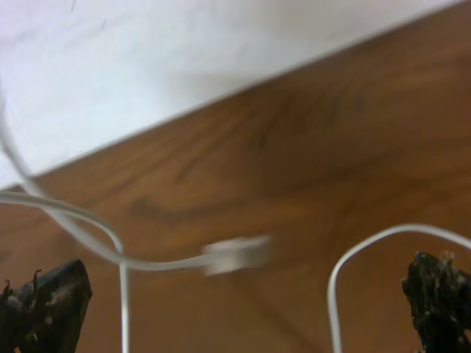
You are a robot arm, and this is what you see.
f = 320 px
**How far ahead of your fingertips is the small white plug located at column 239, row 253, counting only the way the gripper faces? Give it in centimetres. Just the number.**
12.5

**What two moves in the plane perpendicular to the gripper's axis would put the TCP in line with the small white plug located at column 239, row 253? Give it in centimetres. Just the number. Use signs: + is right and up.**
[-0.1, -8.4]

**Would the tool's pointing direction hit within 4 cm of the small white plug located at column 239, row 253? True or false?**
false

